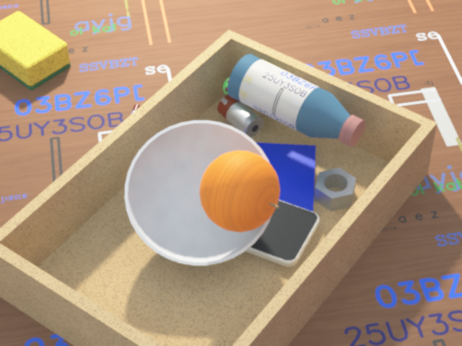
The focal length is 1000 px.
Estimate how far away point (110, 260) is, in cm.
98.5
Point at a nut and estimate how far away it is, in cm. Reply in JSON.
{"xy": [337, 182], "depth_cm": 104.1}
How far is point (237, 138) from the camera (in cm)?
97.7
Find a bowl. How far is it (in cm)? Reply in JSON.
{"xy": [176, 194], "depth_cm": 99.9}
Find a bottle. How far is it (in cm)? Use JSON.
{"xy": [292, 101], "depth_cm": 101.3}
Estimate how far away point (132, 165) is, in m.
0.96
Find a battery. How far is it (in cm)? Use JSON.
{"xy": [240, 116], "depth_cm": 109.0}
